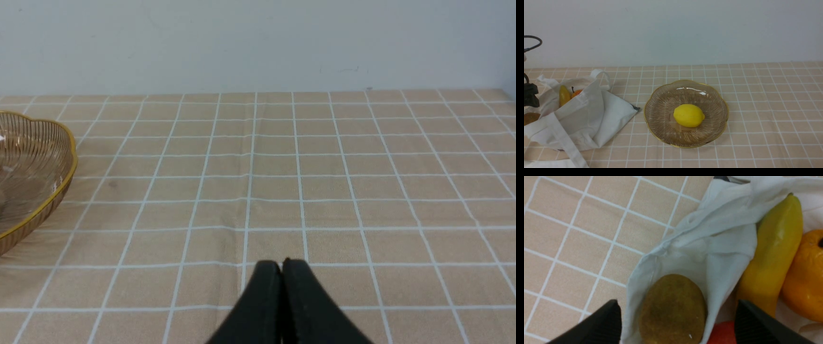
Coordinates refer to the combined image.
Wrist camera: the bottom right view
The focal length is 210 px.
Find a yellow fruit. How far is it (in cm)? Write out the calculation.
Position in the image: (774, 255)
Edges: (756, 247), (792, 259)
Size in pixels = √((792 - 756)² + (259 - 247)²) = 38 px
Real size ≈ 2.9 cm
Distance = focal length × real size / size in pixels = 210 × 2.9 / 38 = 16.0 cm
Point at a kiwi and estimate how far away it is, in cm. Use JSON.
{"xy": [673, 310], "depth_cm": 13.8}
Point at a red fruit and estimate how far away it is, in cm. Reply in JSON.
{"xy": [722, 333], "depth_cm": 15.5}
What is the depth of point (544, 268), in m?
0.215
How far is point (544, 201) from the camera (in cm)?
21.8
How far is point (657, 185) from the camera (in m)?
0.229
